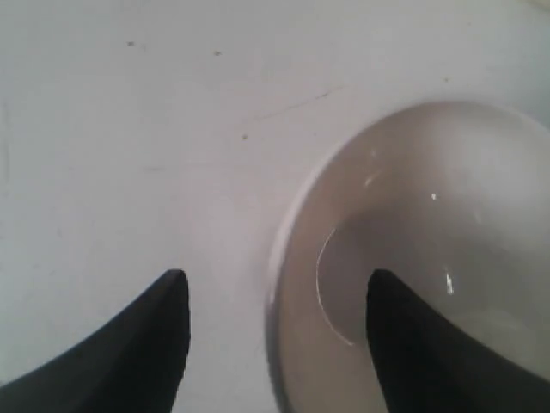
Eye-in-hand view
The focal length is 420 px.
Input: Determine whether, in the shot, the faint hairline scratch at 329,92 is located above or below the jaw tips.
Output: above
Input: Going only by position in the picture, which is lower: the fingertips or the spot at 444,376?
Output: the spot at 444,376
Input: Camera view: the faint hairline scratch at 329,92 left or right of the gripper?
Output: right
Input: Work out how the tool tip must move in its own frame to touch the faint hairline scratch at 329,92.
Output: 2.0 cm to the right; 4.8 cm up; 6.9 cm forward
